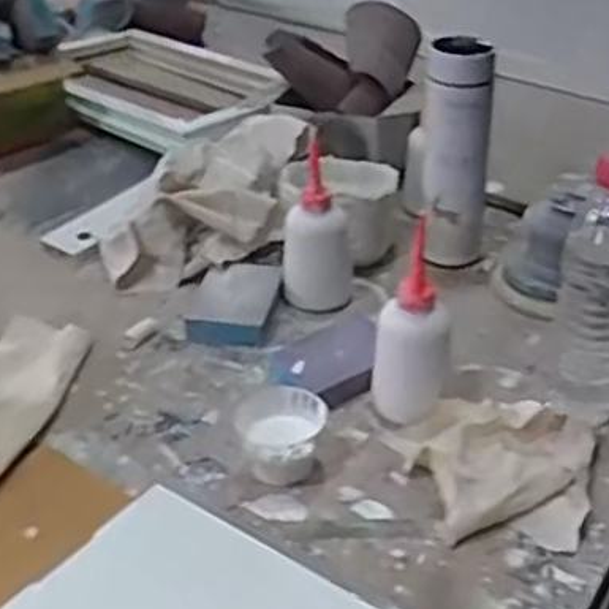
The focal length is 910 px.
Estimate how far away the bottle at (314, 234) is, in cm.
83.7
